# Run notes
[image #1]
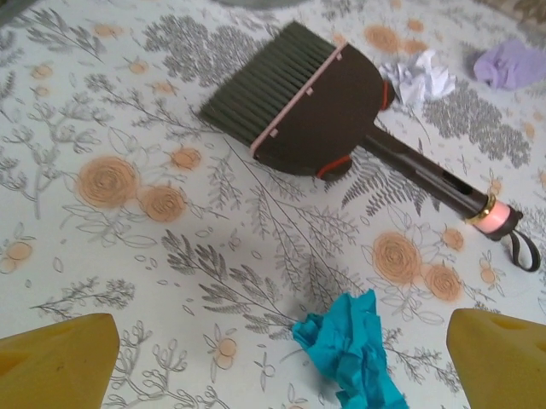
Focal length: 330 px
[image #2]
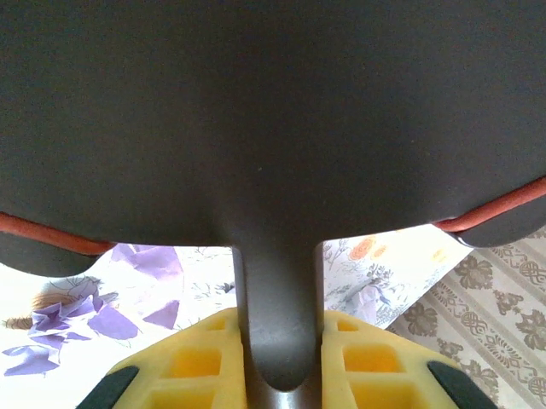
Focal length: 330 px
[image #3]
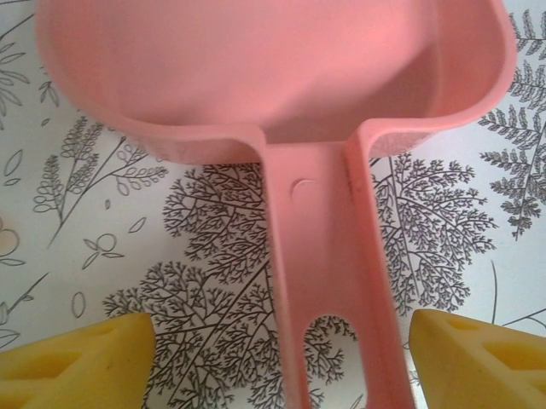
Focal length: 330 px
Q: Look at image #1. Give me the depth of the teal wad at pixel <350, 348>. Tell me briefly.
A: Maybe 19.5 centimetres.
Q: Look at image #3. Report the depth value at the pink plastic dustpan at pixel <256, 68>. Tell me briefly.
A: About 12.0 centimetres.
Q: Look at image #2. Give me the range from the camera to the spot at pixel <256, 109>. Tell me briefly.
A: 5.5 centimetres.
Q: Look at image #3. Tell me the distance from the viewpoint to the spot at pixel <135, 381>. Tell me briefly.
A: That's 7.9 centimetres.
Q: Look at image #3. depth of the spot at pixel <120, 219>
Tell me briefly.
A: I'd estimate 10.7 centimetres.
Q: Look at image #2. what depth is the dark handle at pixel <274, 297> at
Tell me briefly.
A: Maybe 6.8 centimetres.
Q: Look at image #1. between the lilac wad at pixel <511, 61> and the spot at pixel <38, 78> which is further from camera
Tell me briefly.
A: The lilac wad at pixel <511, 61> is deeper.
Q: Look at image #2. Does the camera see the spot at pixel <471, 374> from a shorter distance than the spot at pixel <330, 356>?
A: No
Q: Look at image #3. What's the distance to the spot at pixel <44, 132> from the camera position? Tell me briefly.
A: Close to 10.9 centimetres.
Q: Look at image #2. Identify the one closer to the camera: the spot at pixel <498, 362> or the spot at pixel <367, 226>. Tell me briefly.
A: Should be the spot at pixel <367, 226>.
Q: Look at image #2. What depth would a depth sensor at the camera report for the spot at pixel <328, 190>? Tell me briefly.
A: 6.0 centimetres or so.
